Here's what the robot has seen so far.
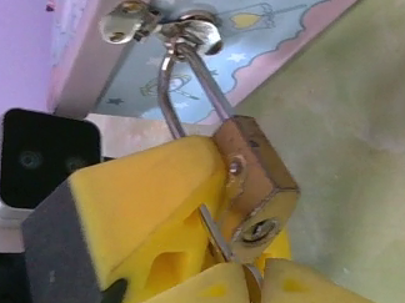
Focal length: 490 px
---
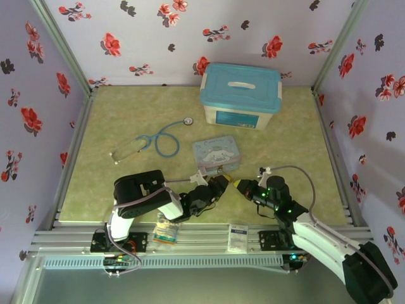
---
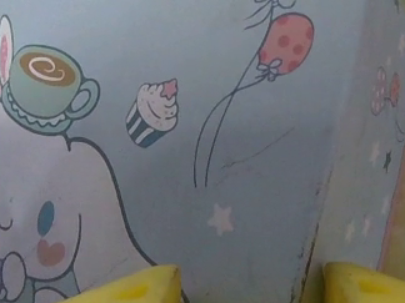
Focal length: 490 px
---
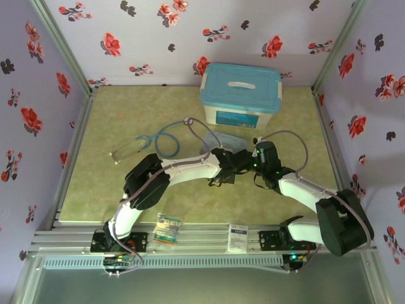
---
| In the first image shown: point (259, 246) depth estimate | 0.119 metres |
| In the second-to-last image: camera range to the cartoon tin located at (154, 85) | 0.111 metres |
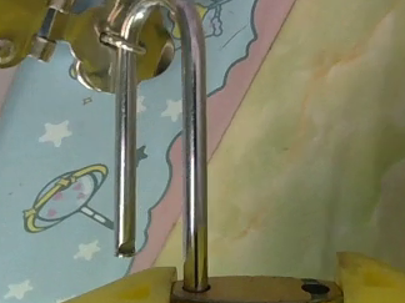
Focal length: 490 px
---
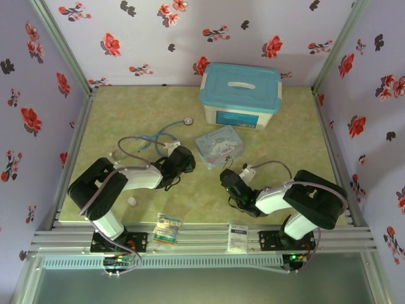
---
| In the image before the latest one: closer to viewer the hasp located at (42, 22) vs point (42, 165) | the hasp located at (42, 22) |
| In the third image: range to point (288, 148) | 0.092 metres |
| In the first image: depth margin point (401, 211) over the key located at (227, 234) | 0.028 metres |
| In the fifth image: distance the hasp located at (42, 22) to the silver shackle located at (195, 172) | 0.042 metres |
